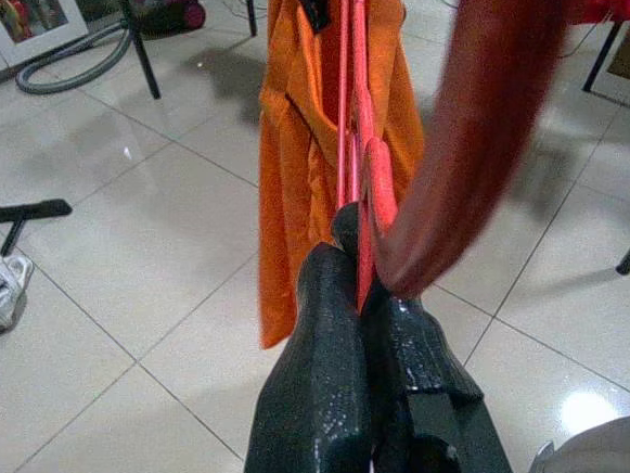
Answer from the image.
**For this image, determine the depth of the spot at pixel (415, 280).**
64 millimetres from the camera.

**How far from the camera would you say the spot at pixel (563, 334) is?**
913 millimetres from the camera.

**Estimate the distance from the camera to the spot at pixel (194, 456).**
Its depth is about 791 millimetres.

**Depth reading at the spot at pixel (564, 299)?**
It's 966 millimetres away.

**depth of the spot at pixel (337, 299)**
73 millimetres.

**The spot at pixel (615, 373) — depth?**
The depth is 850 millimetres.

